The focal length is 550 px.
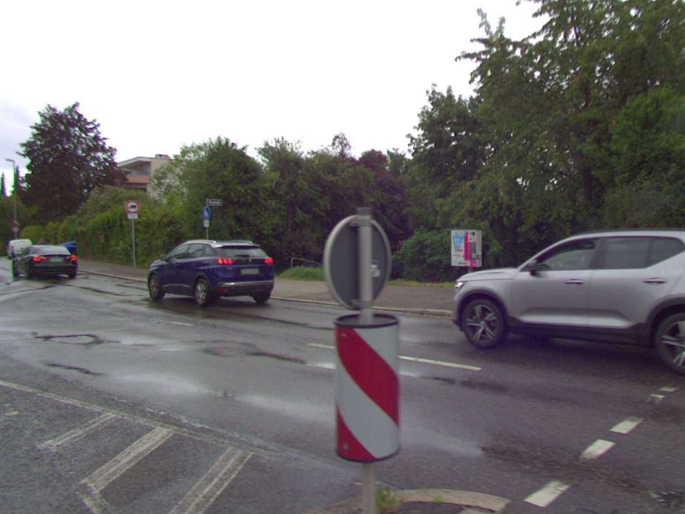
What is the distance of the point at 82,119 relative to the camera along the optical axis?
6089 centimetres

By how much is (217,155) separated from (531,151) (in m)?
15.7

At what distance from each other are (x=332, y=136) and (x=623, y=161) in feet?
97.1

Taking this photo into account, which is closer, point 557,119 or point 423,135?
point 557,119

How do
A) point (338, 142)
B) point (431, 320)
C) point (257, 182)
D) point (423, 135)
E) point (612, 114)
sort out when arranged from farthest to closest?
point (338, 142) > point (423, 135) > point (257, 182) > point (612, 114) > point (431, 320)

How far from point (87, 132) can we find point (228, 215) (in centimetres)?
4119

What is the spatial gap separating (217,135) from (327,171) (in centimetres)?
640

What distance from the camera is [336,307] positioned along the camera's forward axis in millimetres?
13886

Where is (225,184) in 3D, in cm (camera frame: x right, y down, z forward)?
(-547, -335, 2691)

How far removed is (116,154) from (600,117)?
58.8 meters

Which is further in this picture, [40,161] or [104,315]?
[40,161]

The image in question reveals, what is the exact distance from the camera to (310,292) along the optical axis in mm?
17182

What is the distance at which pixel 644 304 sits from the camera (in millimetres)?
5966

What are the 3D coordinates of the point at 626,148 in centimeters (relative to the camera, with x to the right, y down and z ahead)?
(708, -262, 1297)

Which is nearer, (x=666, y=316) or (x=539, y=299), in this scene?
(x=666, y=316)

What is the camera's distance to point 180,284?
14538 mm

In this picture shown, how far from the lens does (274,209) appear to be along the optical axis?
2825 cm

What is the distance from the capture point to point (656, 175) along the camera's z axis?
38.1ft

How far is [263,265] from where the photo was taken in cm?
1350

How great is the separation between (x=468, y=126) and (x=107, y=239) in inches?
940

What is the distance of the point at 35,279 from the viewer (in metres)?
24.8

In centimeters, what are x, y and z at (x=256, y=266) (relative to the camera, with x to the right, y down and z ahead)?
(-198, 21, 1336)

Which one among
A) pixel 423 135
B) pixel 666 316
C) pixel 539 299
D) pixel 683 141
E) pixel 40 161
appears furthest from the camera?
pixel 40 161
